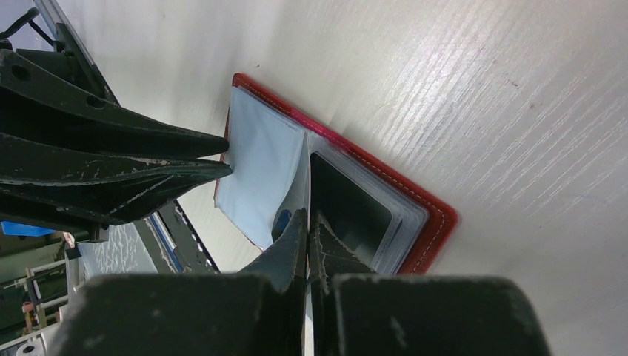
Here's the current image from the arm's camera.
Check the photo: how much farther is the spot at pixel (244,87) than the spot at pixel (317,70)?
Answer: 3.3 centimeters
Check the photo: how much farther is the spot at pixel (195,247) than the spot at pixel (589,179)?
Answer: 20.3 centimeters
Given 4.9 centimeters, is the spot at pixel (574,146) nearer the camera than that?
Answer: nope
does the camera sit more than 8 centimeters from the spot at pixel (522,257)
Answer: yep
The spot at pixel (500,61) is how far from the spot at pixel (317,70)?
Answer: 8.4 centimeters
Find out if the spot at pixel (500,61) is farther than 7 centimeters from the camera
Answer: yep
